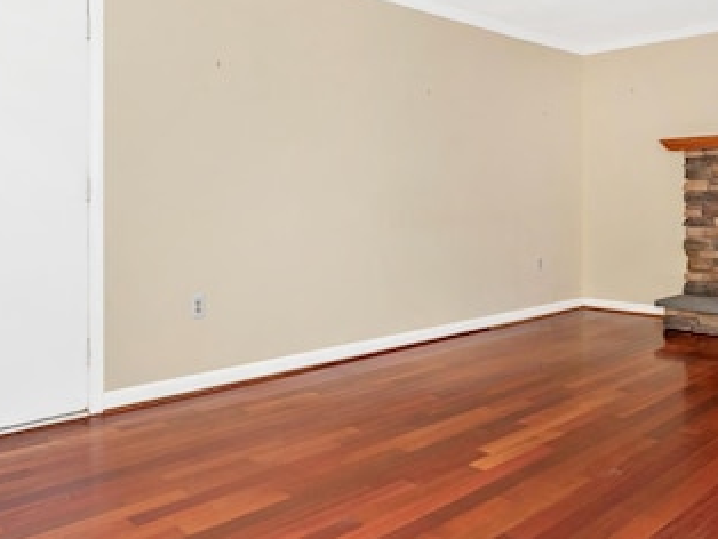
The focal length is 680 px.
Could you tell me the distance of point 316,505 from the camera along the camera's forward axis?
242cm

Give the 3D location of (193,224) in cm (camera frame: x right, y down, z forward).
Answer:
(-87, -25, 371)

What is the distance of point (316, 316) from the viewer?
4.32 m

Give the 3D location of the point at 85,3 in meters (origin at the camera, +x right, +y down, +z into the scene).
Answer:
(-1.30, -1.29, 3.30)

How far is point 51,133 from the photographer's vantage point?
10.7 ft

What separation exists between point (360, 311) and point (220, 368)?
3.46ft

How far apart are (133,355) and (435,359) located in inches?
72.7

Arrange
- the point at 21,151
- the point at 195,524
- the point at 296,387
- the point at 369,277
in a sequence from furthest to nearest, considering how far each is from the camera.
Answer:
the point at 369,277 > the point at 296,387 > the point at 21,151 > the point at 195,524

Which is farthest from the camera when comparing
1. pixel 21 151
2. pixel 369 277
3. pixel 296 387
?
pixel 369 277

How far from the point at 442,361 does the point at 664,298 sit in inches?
92.7

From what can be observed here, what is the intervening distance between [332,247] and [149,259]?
1.20 metres

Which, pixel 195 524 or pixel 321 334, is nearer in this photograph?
pixel 195 524

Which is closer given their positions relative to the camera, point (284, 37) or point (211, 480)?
point (211, 480)

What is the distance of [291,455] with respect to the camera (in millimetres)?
2885

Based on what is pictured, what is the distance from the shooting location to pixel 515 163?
556 cm

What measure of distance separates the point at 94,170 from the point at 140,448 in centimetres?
133

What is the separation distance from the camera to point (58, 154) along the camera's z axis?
329 cm

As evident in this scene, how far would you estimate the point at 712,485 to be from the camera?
2.43 m

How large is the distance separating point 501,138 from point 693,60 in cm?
175

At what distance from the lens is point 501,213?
5.49m

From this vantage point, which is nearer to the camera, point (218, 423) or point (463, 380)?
point (218, 423)

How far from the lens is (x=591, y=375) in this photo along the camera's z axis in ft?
12.9

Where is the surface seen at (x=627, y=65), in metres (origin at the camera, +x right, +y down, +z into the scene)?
(2.41, -1.84, 5.81)
